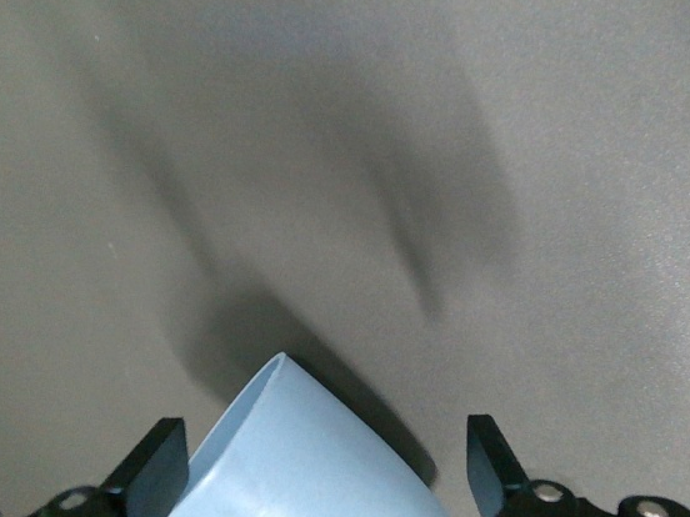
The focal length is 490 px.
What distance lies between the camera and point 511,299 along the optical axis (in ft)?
0.580

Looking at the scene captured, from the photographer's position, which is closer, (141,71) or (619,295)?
(619,295)

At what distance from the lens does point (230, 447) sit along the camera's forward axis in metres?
0.160

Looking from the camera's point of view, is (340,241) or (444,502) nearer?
(340,241)

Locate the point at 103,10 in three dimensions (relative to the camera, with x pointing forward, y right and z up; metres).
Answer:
(0.187, -0.092, 0.095)

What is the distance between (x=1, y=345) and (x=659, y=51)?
0.346 m

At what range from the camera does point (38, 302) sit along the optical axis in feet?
0.862

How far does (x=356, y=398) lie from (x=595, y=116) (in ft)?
0.483

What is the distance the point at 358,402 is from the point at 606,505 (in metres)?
0.112

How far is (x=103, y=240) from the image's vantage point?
0.231 metres

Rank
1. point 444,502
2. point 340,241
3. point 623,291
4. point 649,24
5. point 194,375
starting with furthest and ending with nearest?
point 194,375 → point 444,502 → point 340,241 → point 623,291 → point 649,24

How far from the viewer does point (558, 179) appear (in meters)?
0.157

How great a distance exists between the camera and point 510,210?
16.5cm

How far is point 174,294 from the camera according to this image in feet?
0.752

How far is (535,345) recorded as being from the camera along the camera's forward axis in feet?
0.592

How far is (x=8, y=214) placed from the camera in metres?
0.245

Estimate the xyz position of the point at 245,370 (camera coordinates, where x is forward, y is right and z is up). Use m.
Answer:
(0.233, -0.047, -0.054)

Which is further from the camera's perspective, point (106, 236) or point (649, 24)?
point (106, 236)

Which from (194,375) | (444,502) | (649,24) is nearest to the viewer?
(649,24)

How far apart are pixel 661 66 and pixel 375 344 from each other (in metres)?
0.138

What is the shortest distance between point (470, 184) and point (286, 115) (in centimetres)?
7.1

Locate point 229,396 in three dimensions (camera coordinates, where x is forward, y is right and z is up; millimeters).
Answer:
(243, -58, -69)

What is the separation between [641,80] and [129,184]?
19.7 centimetres
